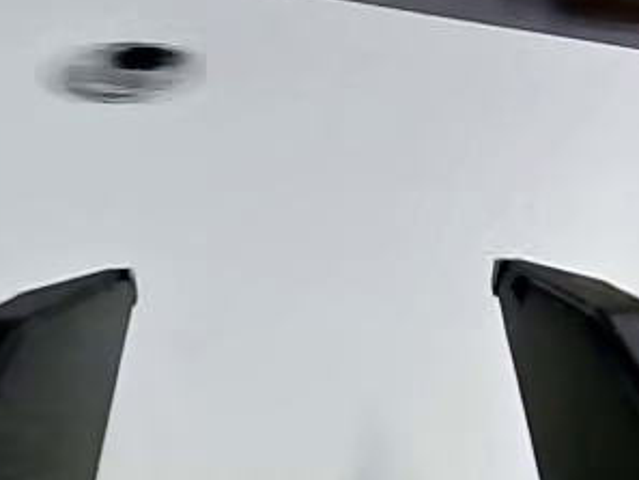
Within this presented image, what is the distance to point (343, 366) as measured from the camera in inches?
7.18

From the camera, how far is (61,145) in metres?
0.268

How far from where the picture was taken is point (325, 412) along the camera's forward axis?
16.9cm

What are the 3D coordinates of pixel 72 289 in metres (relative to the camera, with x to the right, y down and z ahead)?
(-0.033, 0.007, 0.089)

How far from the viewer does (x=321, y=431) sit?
165 millimetres

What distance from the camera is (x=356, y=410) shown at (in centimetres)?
17.0

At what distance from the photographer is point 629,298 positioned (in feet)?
0.244

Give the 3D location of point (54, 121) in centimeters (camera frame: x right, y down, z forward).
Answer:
(-11.3, -5.1, 28.1)

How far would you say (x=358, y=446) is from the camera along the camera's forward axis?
0.530 feet

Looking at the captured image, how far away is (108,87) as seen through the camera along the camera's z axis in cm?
30.2

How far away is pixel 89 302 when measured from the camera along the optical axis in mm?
87

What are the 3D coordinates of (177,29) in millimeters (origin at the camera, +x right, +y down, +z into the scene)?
(-77, -115, 353)
